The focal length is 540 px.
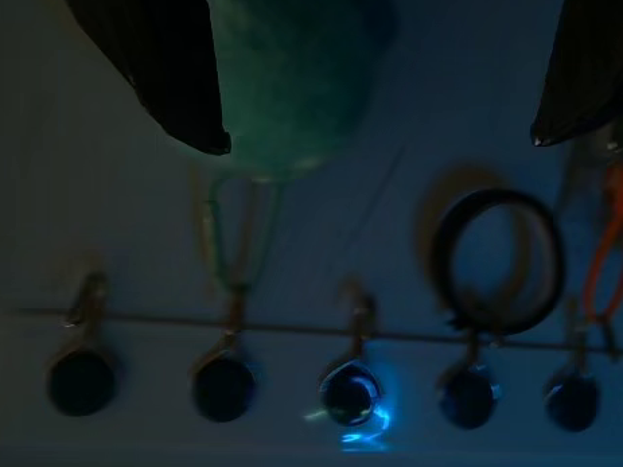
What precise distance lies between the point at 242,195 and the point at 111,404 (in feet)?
0.278

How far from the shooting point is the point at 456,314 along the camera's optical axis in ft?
0.639

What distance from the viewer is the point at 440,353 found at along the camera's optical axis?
20.4 centimetres

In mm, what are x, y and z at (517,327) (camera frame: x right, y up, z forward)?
(79, -36, 203)

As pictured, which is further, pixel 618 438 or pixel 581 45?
pixel 618 438

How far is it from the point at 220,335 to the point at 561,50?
0.465 feet

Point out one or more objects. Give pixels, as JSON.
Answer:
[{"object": "plush", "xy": [291, 27]}]

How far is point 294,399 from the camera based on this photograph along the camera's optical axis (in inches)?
7.79

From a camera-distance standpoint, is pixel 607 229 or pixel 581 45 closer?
pixel 581 45

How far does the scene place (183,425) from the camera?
19.3 centimetres

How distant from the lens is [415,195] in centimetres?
19.3

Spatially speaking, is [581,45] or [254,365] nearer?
[581,45]

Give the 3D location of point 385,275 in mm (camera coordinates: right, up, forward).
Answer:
(27, -15, 197)

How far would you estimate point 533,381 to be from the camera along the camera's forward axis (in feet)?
0.693

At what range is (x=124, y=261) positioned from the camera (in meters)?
0.184

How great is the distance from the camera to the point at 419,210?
0.195 m

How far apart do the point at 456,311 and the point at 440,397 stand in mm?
36

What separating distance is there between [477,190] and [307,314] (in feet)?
0.255
